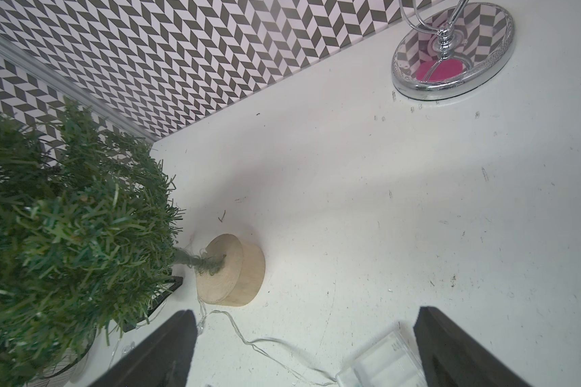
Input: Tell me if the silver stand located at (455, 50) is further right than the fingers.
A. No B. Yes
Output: B
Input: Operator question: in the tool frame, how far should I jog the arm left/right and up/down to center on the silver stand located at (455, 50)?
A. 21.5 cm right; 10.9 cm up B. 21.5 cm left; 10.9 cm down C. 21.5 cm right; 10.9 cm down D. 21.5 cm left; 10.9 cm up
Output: A
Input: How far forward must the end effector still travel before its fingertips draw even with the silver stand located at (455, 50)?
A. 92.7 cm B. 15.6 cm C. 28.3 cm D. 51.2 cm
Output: C
